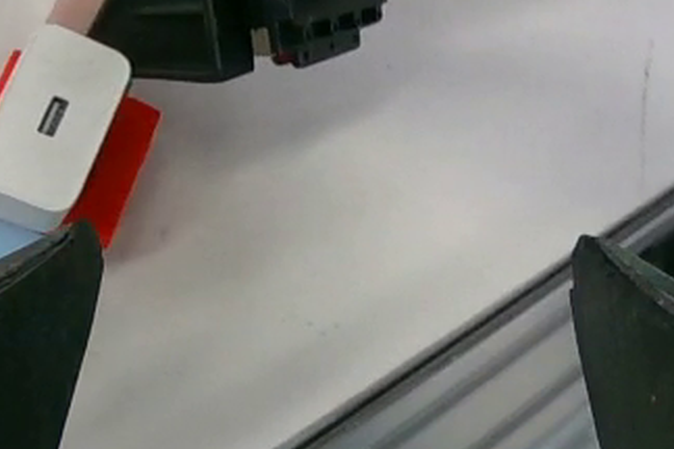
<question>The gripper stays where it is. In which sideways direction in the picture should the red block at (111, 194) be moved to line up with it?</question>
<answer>right</answer>
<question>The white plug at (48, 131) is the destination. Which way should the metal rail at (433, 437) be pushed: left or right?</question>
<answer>left</answer>
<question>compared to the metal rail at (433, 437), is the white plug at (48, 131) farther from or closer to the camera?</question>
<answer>closer</answer>
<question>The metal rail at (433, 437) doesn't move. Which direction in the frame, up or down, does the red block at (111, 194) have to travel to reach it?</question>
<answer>down</answer>
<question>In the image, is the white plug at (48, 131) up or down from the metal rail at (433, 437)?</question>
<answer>up</answer>
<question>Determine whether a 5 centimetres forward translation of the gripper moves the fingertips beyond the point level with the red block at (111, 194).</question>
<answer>no</answer>
